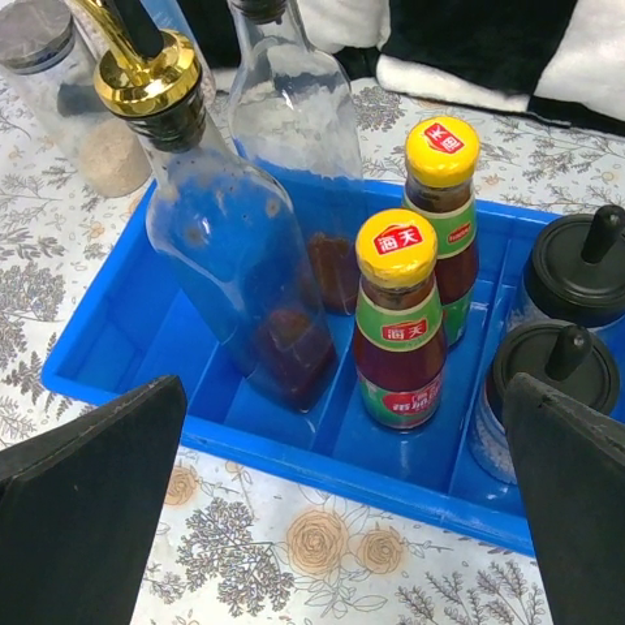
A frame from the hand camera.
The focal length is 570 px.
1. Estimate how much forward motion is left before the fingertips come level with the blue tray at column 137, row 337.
The forward offset of the blue tray at column 137, row 337 from the gripper's fingertips along the gripper's axis is 17.3 centimeters.
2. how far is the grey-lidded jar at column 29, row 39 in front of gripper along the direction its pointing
Measured along the approach axis, the fingertips are short of the grey-lidded jar at column 29, row 39 by 32.0 centimeters.
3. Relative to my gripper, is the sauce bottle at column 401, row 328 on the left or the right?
To reach the sauce bottle at column 401, row 328, the hand has to go right.
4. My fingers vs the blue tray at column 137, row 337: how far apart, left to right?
To line the gripper up with the blue tray at column 137, row 337, it needs to move 15.2 centimeters to the left.
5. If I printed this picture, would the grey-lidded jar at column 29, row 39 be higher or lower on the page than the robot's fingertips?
The grey-lidded jar at column 29, row 39 is higher in the picture.
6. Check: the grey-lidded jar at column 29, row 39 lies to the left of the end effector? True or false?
True.
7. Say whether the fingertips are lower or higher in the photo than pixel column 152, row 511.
The fingertips are higher in the photo.
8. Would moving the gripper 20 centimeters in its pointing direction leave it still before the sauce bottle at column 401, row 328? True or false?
False.
